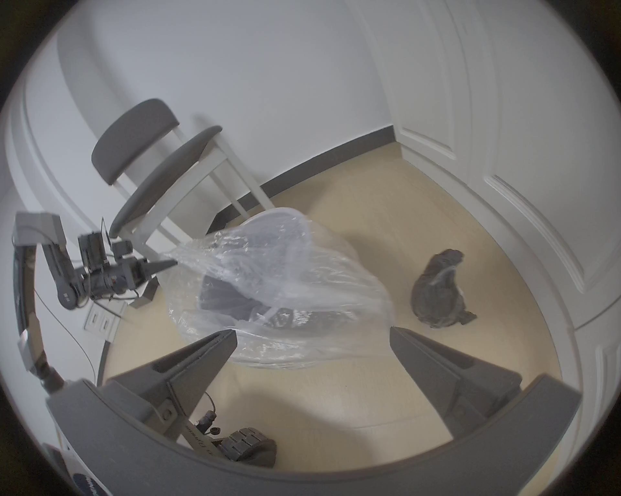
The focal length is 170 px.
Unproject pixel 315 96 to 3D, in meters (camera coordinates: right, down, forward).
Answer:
(0.025, -0.672, 0.579)

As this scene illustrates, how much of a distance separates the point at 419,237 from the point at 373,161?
0.494m

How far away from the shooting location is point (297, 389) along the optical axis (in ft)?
0.973

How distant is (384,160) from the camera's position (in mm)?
676

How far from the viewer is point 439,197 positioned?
0.425 metres

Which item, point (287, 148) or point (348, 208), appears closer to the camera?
point (348, 208)

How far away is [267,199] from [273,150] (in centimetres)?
41.5

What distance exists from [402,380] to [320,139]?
928mm

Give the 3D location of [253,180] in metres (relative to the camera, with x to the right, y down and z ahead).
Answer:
(-0.167, -0.201, 0.460)

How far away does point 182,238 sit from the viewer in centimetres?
73.8

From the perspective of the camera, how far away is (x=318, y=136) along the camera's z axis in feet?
2.358

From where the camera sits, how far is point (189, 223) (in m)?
0.763

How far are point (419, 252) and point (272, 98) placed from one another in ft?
2.695

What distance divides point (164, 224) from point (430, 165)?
1126mm

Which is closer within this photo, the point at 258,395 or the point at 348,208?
the point at 258,395

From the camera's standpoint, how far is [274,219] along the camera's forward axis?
29.7 centimetres

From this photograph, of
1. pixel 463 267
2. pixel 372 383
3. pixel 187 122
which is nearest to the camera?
pixel 372 383

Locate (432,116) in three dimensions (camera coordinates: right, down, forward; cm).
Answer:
(31.3, -33.8, 29.6)

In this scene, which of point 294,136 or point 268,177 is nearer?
point 294,136

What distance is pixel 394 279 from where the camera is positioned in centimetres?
35.6

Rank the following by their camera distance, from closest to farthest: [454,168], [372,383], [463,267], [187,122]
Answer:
[372,383] < [463,267] < [454,168] < [187,122]

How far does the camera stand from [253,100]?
1.860ft
